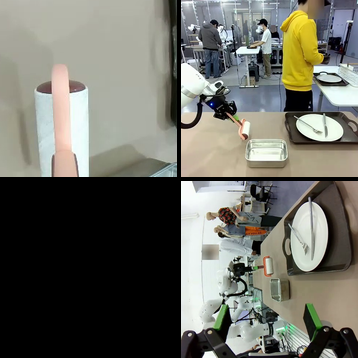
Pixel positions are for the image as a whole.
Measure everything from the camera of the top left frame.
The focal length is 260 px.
depth to the roller at [61, 121]	6.4 in
camera depth of point [13, 155]	9.8 in
range to point [41, 58]	10.3 in
the roller at [61, 121] to point [86, 79] straight line	5.7 in
